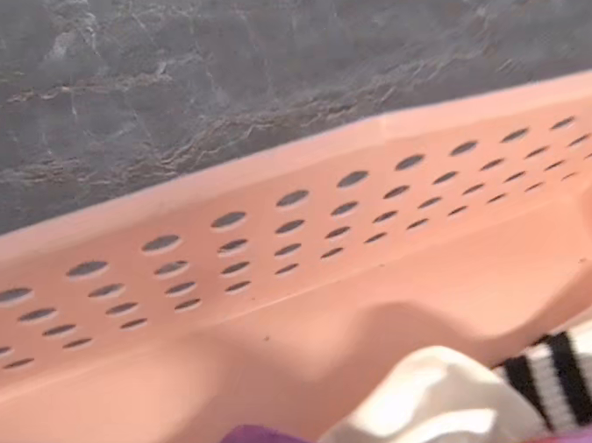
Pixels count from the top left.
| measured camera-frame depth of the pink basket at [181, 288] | 16 centimetres |
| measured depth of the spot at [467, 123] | 14 centimetres |
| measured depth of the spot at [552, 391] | 18 centimetres |
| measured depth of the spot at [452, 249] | 21 centimetres |
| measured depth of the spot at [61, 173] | 21 centimetres |
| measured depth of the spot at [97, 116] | 22 centimetres |
